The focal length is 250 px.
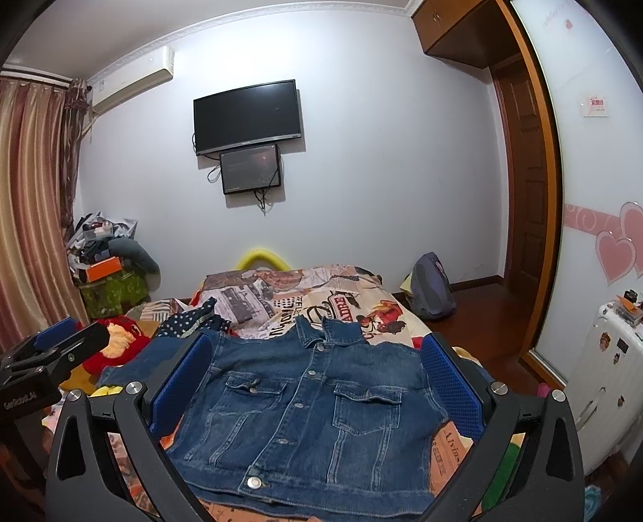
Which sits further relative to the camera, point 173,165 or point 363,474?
point 173,165

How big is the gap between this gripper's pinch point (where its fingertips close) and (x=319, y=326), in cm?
55.1

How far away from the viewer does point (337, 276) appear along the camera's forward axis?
96.5 cm

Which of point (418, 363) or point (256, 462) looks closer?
point (256, 462)

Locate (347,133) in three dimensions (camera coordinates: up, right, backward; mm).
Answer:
(904, 235, -1494)

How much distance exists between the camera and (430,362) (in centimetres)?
9.7

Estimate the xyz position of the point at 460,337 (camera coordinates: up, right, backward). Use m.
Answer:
(-0.442, 0.909, -1.286)

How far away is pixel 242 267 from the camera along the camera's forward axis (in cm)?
168.8

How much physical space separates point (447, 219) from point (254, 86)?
1725mm

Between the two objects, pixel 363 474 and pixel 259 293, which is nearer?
pixel 363 474

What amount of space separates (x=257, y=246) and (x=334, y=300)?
1026mm

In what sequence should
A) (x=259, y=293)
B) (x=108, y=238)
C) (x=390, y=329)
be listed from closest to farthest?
1. (x=390, y=329)
2. (x=259, y=293)
3. (x=108, y=238)

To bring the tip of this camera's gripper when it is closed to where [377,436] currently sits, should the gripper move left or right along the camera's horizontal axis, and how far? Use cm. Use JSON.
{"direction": "right", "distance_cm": 9.2}

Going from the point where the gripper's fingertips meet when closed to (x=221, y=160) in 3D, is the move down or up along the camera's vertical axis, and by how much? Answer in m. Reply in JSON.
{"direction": "up", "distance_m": 0.736}

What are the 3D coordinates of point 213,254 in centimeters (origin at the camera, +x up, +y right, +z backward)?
(8.8, -72.3, -168.9)

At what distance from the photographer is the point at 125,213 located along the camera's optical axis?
1539mm

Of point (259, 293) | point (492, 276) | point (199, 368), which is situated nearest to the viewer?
point (199, 368)

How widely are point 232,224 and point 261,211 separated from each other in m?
0.222

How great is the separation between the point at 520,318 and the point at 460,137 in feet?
4.815

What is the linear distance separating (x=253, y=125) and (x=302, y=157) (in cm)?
39.8

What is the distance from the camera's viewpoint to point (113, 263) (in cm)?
124.2

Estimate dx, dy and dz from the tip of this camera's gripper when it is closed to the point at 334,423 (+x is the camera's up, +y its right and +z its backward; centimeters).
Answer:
(-21.6, 3.4, -20.9)

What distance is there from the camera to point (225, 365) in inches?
19.37

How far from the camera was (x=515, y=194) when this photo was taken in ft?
4.875

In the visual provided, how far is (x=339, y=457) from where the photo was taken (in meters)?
0.248

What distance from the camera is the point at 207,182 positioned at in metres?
1.540

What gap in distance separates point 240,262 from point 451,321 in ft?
5.049
